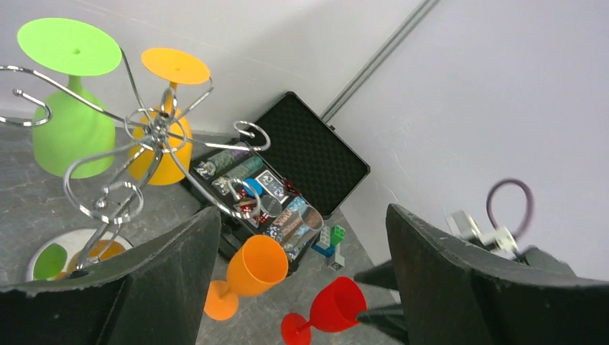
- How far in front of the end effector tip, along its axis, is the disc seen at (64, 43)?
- 19.2 centimeters.
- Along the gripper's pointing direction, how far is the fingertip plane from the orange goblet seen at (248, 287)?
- 8.6 centimeters.
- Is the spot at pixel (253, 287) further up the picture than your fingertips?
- No.
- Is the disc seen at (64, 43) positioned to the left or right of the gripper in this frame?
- Left.
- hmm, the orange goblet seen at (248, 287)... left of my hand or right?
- Left.
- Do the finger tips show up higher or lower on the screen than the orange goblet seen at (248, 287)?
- Higher.
